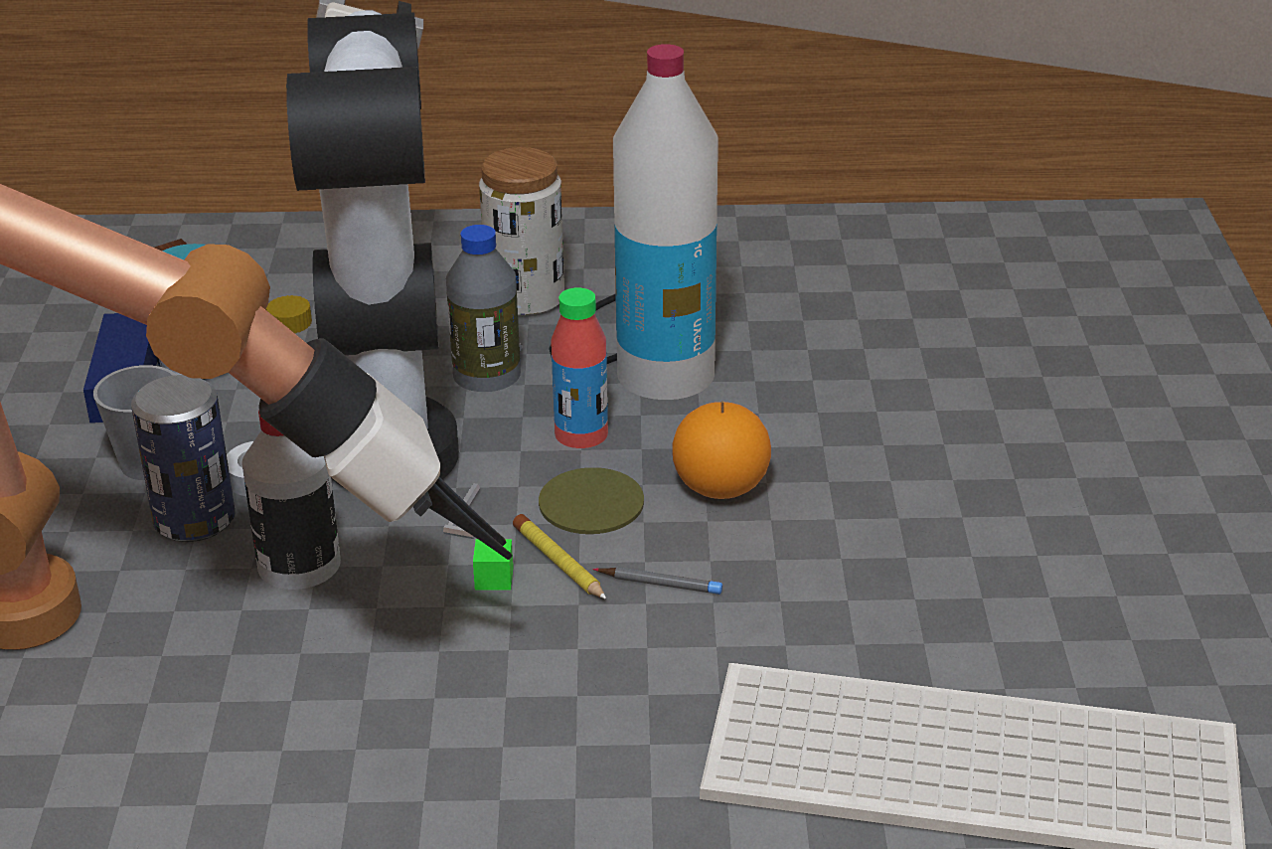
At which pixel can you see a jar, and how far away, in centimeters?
(527, 223), 180.9 centimeters

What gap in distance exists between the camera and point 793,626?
1.495 metres

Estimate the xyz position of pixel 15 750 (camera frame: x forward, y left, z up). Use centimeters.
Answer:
(139.3, 43.6, -22.9)

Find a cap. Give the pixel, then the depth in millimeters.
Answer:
(291, 312), 1847 millimeters

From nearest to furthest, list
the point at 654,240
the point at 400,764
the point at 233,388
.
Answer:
the point at 400,764 < the point at 654,240 < the point at 233,388

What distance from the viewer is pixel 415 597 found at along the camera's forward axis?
5.011 ft

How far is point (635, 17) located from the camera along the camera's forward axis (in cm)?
434.2

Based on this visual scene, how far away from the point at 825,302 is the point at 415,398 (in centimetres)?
45.8

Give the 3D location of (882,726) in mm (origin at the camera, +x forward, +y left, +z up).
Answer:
(1379, -172, -210)

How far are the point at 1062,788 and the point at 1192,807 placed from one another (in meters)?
0.084

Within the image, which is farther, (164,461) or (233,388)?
(233,388)

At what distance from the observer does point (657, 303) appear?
5.568 feet

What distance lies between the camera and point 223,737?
140.1 cm

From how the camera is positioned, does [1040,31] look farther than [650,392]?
Yes

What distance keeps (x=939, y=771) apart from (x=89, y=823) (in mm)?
574

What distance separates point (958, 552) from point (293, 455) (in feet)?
1.720

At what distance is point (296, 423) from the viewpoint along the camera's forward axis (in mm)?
1313

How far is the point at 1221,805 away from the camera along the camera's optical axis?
1.313 metres

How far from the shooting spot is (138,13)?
14.397 feet
